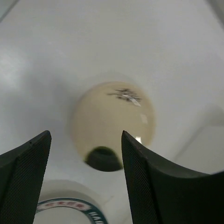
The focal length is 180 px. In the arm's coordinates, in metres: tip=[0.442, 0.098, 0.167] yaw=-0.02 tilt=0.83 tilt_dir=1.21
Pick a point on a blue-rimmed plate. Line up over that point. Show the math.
Blue-rimmed plate: at (69, 207)
Spot straight below the gripper: (56, 113)
Offset right in the image ≈ 0.018 m
Offset up in the image ≈ -0.162 m
Image right, in the arm's axes = (cos(yaw), sin(yaw)) = (cos(-0.02), sin(-0.02)) = (1.000, -0.020)
Image up, in the arm's axes = (-sin(yaw), cos(yaw)) = (0.020, 1.000)
Move = offset right × image right + offset up × image up = 0.018 × (1.000, -0.020) + (-0.162) × (0.020, 1.000) = (0.015, -0.162) m
Target = tip + move = (0.442, 0.098) + (0.015, -0.162) = (0.457, -0.064) m
Length of the move = √(0.015² + (-0.162)²) = 0.163 m
Already lined up (within 0.02 m)? 0.163 ≥ 0.02, so no
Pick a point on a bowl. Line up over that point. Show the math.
Bowl: at (113, 119)
Spot straight below the gripper: (56, 113)
Offset right in the image ≈ 0.098 m
Offset up in the image ≈ -0.012 m
Image right, in the arm's axes = (cos(yaw), sin(yaw)) = (cos(-0.02), sin(-0.02)) = (1.000, -0.020)
Image up, in the arm's axes = (-sin(yaw), cos(yaw)) = (0.020, 1.000)
Move = offset right × image right + offset up × image up = 0.098 × (1.000, -0.020) + (-0.012) × (0.020, 1.000) = (0.098, -0.014) m
Target = tip + move = (0.442, 0.098) + (0.098, -0.014) = (0.540, 0.084) m
Length of the move = √(0.098² + (-0.014)²) = 0.099 m
Already lined up (within 0.02 m)? 0.099 ≥ 0.02, so no
